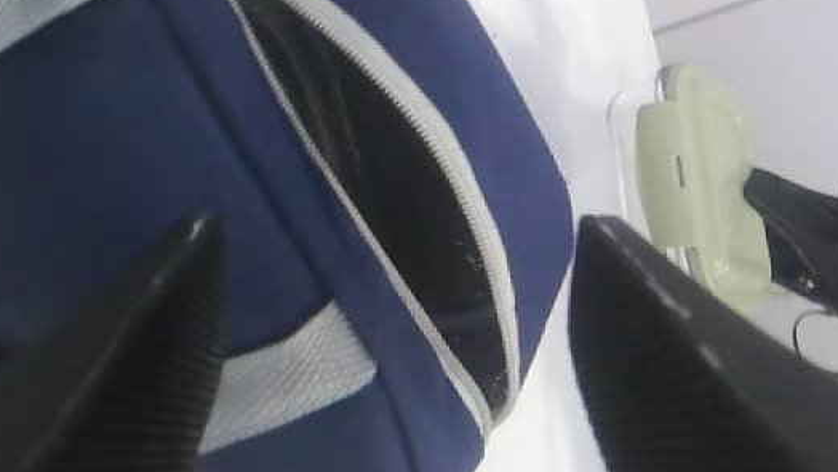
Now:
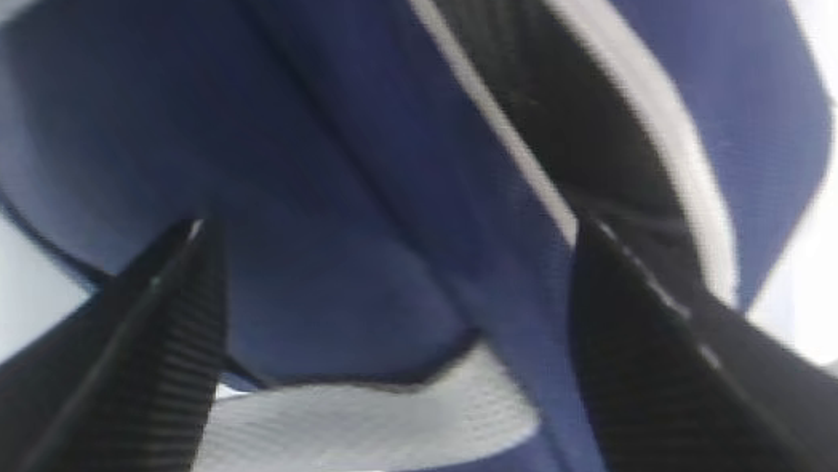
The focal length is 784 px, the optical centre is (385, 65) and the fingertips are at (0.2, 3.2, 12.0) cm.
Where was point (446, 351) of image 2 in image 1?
[304, 314]
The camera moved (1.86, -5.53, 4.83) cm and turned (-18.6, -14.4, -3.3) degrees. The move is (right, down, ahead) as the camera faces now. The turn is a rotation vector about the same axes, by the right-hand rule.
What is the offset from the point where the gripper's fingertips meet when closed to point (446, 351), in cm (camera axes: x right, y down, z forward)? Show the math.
Match in image 1: (304, 314)
Lens distortion: small
Without the rotation = (304, 314) rotated by (18.6, 14.4, 3.3) degrees = (497, 52)
Disparity in y = 52 - 351 = -299 px
Pixels from centre = 52 - 65 = -13 px
Depth = (focal length * move down - pixels from centre * move ahead) / disparity = (784 * (-5.53) - (-13) * 4.83) / (-299) = (-4335.52 - (-62.79)) / (-299) = -4272.73 / (-299) = 14.3 cm
Right of the camera = (x - centre x) * depth / focal length = (446 - 385) * 14.3 / 784 = 1.1 cm
Down from the camera = (y - centre y) * depth / focal length = (351 - 65) * 14.3 / 784 = 5.2 cm
From the fingertips = (right, down, depth) - fingertips = (1.1, 5.2, 14.3) - (0.2, 3.2, 12.0) = (0.9, 2.0, 2.3) cm
Between the fingers? no
